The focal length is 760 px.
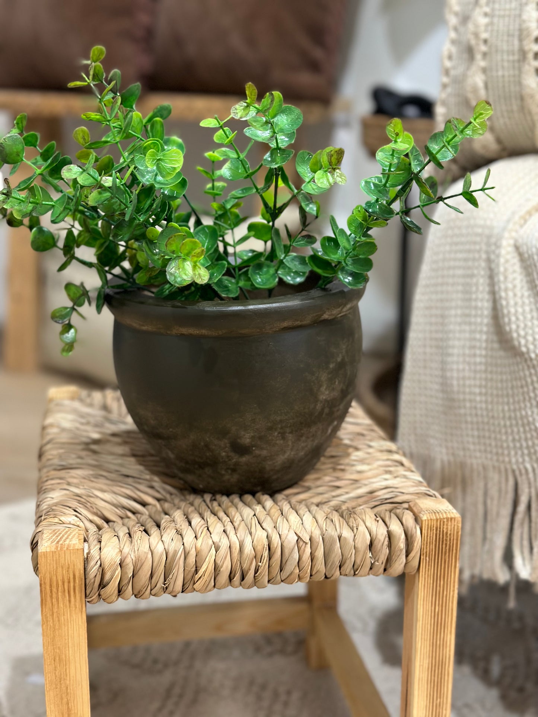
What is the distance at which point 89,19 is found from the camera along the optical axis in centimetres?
156

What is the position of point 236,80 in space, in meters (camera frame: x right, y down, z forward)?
(-0.07, -0.57, 1.55)

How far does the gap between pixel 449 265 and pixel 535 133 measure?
6.4 inches

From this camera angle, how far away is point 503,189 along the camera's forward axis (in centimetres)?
72

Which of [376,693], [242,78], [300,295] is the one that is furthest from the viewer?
[242,78]

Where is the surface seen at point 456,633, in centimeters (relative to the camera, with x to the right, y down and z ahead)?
(23, 34, 93)

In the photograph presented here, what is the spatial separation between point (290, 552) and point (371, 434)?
0.67 feet

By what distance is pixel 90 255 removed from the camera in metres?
1.60

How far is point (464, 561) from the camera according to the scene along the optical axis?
2.48 ft

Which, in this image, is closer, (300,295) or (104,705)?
(300,295)

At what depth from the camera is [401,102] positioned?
4.44 ft

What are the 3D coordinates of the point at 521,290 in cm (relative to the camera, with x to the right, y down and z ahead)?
(23, -6, 68)

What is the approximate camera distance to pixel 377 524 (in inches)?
20.4

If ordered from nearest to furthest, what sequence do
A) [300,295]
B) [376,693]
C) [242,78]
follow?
1. [300,295]
2. [376,693]
3. [242,78]

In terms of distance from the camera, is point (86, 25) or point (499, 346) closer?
point (499, 346)

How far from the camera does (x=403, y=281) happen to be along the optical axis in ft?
5.04

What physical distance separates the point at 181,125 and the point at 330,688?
1.50m

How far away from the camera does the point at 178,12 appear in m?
1.53

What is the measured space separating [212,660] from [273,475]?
41 centimetres

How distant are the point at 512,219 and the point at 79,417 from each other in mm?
441

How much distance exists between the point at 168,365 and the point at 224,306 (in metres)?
0.06

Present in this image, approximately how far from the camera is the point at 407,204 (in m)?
1.65

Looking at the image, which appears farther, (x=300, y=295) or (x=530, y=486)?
(x=530, y=486)
